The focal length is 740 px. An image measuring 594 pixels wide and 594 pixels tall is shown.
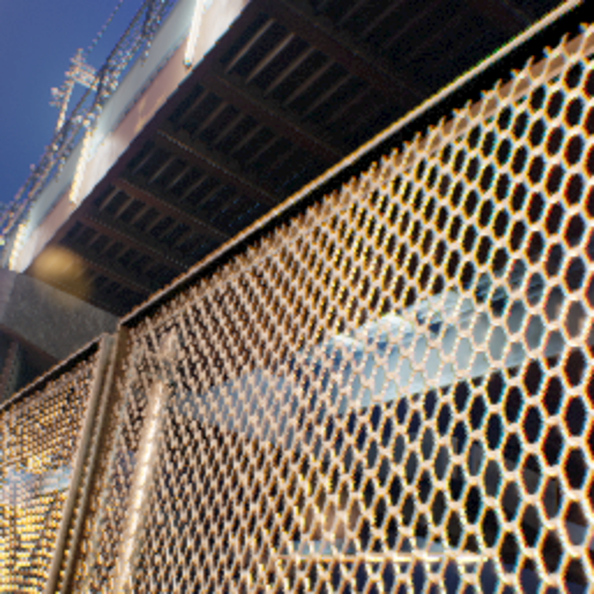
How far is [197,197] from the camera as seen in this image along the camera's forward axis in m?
14.9

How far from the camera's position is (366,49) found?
11.2 m

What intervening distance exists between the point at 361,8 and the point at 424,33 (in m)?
0.98

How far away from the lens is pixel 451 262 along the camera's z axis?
1280 centimetres

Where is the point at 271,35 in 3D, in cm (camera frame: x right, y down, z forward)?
(-48, -372, 1127)

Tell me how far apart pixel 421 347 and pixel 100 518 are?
55.8 feet

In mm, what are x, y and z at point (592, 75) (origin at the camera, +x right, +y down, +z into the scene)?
(3353, -2541, 9800)

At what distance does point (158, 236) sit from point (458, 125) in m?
15.4

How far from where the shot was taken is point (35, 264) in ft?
57.7

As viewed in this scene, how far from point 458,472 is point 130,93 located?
17.0 metres

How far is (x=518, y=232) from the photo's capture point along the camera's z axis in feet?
38.9

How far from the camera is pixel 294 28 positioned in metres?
10.6

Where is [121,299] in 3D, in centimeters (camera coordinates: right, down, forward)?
(-478, 10, 1933)

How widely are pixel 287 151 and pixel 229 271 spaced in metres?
11.6

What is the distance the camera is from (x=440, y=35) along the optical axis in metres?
10.8

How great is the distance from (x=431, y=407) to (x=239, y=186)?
840 centimetres

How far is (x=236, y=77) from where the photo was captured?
12.0m

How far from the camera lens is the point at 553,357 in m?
15.6
